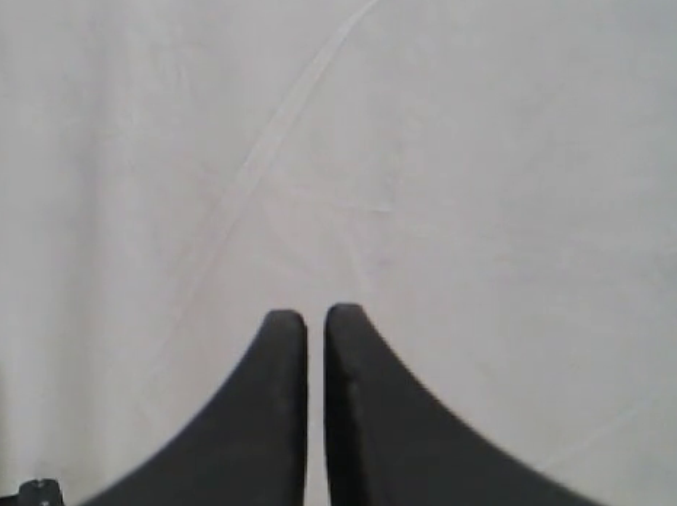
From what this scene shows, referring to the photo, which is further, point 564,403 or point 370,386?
point 564,403

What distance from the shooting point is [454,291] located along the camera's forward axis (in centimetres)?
75.3

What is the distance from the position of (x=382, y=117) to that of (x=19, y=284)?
1.496 feet

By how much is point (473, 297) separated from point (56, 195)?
476mm

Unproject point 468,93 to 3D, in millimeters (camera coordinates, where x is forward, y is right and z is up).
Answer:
(739, 133, 164)

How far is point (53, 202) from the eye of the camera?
804 millimetres

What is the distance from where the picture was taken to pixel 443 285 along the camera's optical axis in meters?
0.755

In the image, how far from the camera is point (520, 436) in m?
0.750

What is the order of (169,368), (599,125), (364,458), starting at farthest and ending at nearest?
1. (169,368)
2. (599,125)
3. (364,458)

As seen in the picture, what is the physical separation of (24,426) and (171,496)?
0.859 m

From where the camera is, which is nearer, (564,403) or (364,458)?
(364,458)

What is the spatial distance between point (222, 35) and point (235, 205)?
190 millimetres

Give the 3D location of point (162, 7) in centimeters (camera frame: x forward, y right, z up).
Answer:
(77.8, -19.7, 27.5)

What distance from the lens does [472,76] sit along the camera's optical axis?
73.7 cm

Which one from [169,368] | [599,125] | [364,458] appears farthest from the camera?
[169,368]

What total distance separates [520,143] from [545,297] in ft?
0.511

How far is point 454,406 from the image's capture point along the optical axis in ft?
2.490

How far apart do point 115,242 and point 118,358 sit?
0.431 feet

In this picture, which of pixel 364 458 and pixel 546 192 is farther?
pixel 546 192

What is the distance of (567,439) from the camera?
74.2 cm

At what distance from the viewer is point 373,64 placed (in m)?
0.751

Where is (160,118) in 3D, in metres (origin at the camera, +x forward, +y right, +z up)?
(0.784, -0.199, 0.151)

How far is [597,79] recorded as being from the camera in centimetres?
72.0
